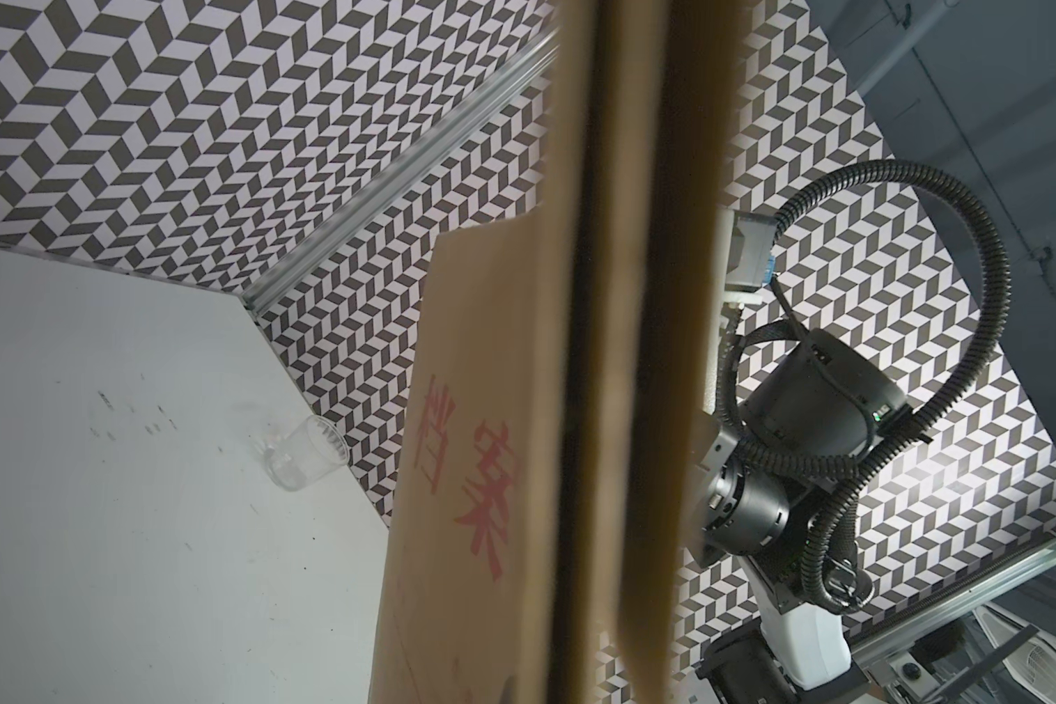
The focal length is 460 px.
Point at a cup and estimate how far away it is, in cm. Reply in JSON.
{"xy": [309, 455], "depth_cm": 59.5}
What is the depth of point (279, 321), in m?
0.79
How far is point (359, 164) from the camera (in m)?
0.68
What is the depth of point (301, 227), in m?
0.71
